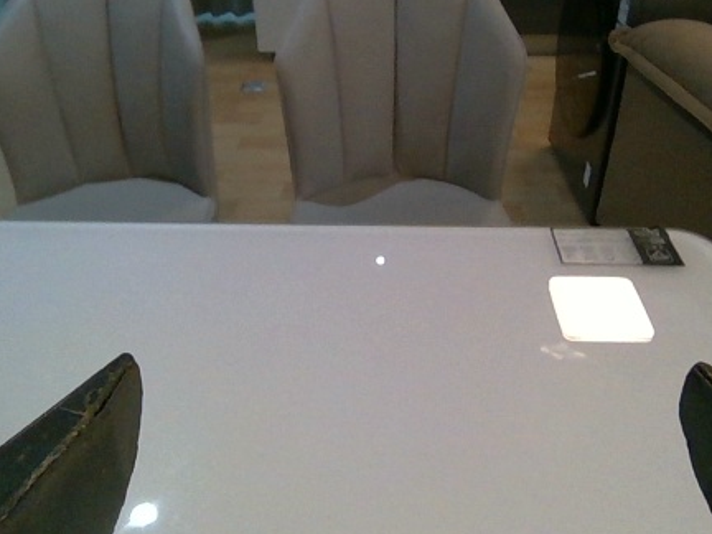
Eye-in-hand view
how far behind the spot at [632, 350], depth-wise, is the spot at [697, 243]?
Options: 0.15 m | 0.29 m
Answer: 0.15 m
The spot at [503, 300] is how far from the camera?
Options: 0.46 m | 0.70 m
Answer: 0.70 m
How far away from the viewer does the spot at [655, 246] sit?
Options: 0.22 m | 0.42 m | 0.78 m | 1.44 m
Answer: 0.78 m
